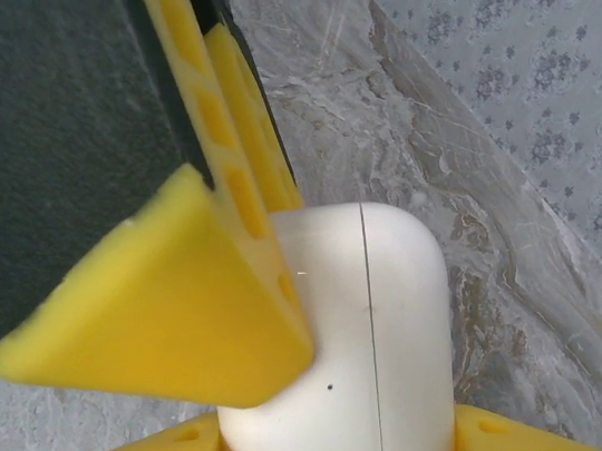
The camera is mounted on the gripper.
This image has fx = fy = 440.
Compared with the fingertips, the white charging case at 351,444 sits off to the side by 0.2 cm right.
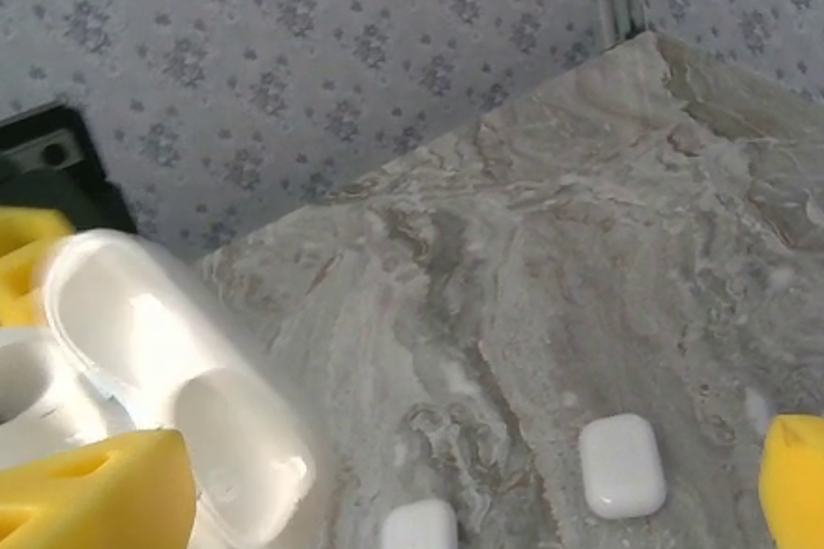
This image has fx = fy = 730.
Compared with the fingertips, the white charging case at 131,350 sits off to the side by 5.2 cm left.
